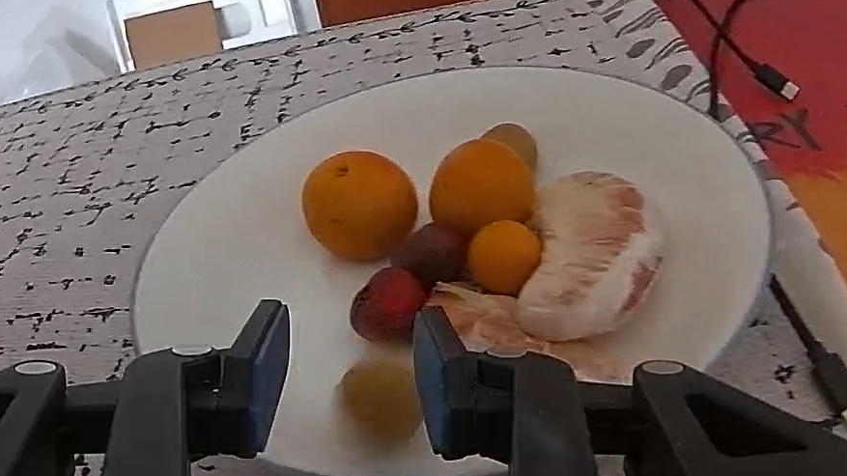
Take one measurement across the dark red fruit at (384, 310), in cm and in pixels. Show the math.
Actual span ≈ 2.4 cm
Edges: (373, 341), (401, 269)
Span in pixels = √((401 − 373)² + (341 − 269)²) = 77 px
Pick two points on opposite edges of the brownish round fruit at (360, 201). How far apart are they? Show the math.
Actual span ≈ 3.9 cm
Edges: (320, 243), (397, 165)
Span in pixels = √((397 − 320)² + (243 − 165)²) = 110 px
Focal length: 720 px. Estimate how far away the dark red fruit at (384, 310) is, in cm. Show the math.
Depth = focal length × actual span / span in pixels = 720 × 2.4 / 77 = 22.4 cm
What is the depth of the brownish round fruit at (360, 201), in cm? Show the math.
Depth = focal length × actual span / span in pixels = 720 × 3.9 / 110 = 25.5 cm
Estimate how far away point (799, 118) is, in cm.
29.3
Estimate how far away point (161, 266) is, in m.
0.239
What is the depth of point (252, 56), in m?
0.502
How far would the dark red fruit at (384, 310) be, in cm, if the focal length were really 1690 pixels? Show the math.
Depth = focal length × actual span / span in pixels = 1690 × 2.4 / 77 = 52.7 cm
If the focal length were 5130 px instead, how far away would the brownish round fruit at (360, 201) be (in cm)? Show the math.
Depth = focal length × actual span / span in pixels = 5130 × 3.9 / 110 = 181.9 cm
